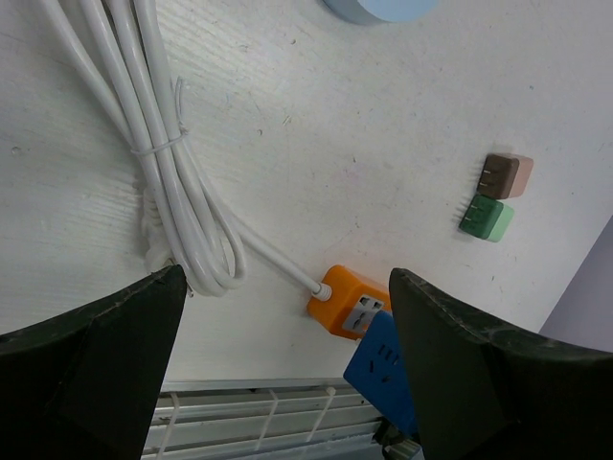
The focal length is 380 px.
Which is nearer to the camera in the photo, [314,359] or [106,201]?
[106,201]

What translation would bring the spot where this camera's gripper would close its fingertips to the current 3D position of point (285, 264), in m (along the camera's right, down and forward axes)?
(-0.005, 0.006, 0.132)

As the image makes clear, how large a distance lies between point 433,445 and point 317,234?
0.657ft

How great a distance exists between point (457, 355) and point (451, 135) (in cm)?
28.5

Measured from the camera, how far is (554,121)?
1.332ft

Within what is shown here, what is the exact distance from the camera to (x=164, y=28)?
0.183 metres

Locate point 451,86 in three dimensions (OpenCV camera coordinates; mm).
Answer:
(124, -119, 303)

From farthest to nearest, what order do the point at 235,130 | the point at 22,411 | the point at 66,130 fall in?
the point at 235,130
the point at 66,130
the point at 22,411

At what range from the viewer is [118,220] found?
21.0 centimetres

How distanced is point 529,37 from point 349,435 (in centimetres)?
46.1

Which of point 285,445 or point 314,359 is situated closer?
point 314,359

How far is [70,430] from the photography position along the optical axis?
0.257ft

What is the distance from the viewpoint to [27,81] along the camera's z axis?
16.5cm

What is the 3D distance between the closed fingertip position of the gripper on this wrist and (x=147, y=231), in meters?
0.101

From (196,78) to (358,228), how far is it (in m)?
0.173

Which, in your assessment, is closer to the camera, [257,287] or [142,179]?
[142,179]

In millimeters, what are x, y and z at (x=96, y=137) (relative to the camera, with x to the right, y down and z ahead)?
(-102, -48, 188)

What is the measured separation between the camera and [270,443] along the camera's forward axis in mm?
377

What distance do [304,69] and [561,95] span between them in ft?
1.057

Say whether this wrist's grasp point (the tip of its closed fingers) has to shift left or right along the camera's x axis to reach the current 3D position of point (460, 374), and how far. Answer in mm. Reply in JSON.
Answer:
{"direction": "right", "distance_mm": 41}

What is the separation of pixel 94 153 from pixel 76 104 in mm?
24

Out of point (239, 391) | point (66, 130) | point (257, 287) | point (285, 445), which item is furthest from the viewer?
point (285, 445)

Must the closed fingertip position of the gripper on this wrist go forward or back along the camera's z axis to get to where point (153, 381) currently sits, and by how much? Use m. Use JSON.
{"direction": "back", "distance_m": 0.028}

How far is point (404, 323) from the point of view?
12.8 cm

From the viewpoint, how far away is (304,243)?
0.289 m

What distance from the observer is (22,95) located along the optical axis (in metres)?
0.166

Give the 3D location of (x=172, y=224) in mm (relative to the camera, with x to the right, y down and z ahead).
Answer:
(-64, -4, 189)
